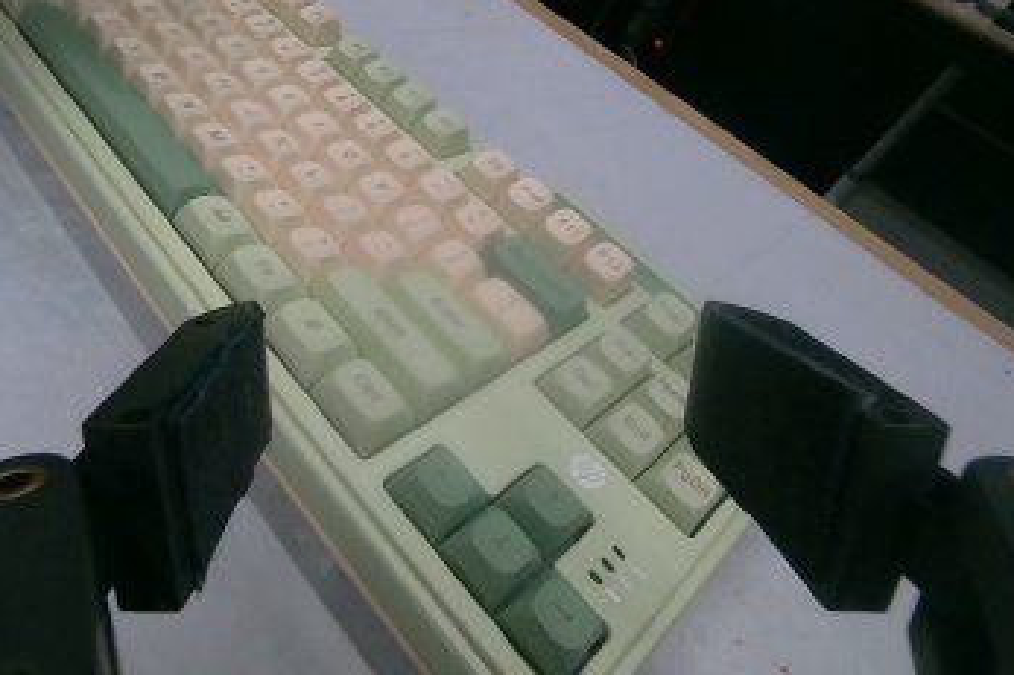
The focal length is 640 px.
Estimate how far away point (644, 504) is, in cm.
16.5
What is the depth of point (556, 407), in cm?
17.9
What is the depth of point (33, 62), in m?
0.219
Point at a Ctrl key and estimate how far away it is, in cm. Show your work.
Location: (355, 393)
Opposite edges: (336, 370), (390, 440)
Size in the image = sqrt((390 - 336)**2 + (440 - 370)**2) = 88 px
Real size ~ 2.2 cm
Depth = focal length * real size / size in the image = 640 * 2.2 / 88 = 16.0 cm
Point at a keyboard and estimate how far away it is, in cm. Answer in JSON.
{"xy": [284, 182], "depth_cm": 20.7}
